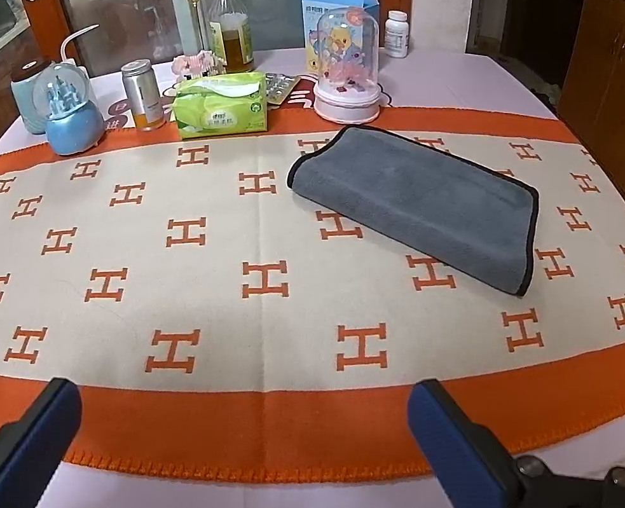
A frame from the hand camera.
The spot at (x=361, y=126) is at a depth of 0.55 m.
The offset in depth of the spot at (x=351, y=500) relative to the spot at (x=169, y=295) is -0.11 m.
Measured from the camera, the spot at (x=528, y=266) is 0.37 m away.
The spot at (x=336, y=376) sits 0.33 m from the camera.
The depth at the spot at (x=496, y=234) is 0.42 m.
